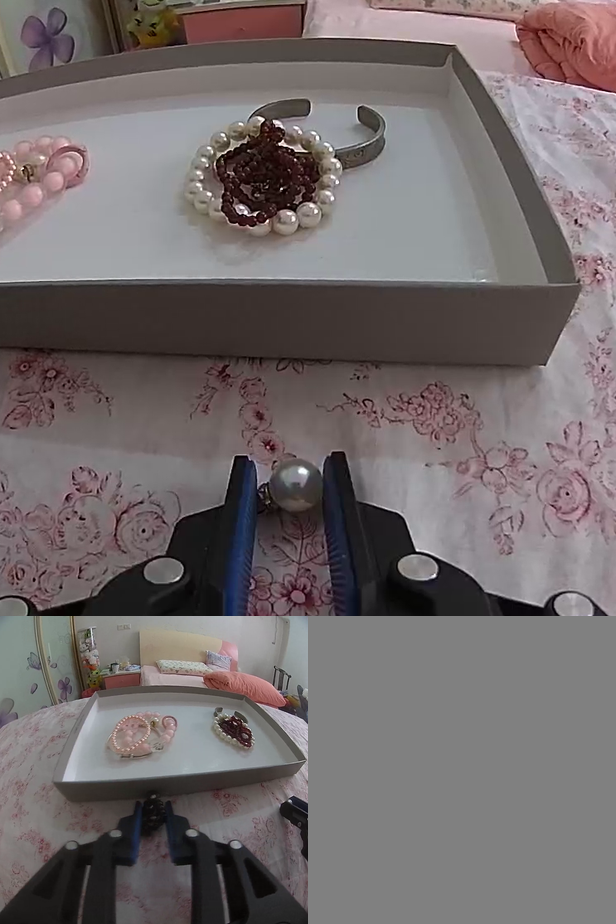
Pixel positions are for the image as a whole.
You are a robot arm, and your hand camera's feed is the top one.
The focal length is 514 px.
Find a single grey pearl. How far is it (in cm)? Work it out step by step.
Location: (296, 487)
Opposite edges: (295, 457), (295, 512)
Apparent span = 512 − 457 = 55 px
Real span ≈ 1.3 cm
Depth = focal length × real span / apparent span = 514 × 1.3 / 55 = 12.1 cm
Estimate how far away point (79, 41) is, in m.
1.626
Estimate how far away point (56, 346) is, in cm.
15.7
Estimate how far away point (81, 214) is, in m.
0.210
